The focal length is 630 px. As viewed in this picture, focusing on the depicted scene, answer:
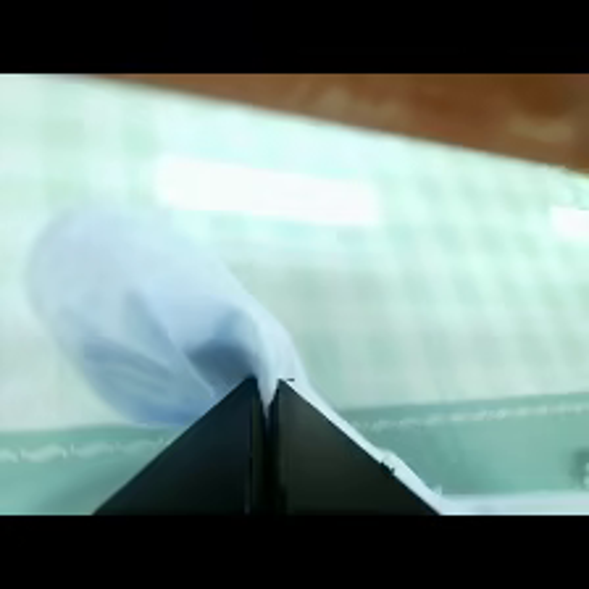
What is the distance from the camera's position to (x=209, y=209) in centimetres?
64.1

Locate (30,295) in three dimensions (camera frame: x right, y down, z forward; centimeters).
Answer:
(-19.7, -0.7, 51.0)

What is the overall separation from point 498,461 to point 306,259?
0.297 meters

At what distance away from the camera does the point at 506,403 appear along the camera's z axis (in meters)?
0.716

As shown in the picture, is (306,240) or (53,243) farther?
(306,240)

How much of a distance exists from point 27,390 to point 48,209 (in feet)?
0.564

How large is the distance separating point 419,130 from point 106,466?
0.615 meters

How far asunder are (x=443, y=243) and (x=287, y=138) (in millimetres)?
235

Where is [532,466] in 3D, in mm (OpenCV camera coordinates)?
(282, 178, 691)

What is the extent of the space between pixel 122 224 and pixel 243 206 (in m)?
0.141

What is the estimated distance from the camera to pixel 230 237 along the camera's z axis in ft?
2.097

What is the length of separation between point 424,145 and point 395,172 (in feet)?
0.285

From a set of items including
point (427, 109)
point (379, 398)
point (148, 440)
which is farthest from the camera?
point (427, 109)

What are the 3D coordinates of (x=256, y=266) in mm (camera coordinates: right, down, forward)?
(-18, -38, 636)

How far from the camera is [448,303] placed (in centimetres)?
74.7

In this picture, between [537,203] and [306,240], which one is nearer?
[306,240]

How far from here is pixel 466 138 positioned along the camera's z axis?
2.932ft

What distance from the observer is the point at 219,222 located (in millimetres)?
640

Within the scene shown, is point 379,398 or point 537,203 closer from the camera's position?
point 379,398

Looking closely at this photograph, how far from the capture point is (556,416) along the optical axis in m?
0.746

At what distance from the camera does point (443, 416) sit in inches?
26.04

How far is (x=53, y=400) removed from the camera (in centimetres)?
47.9

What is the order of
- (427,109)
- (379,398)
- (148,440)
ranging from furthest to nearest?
(427,109) > (379,398) > (148,440)
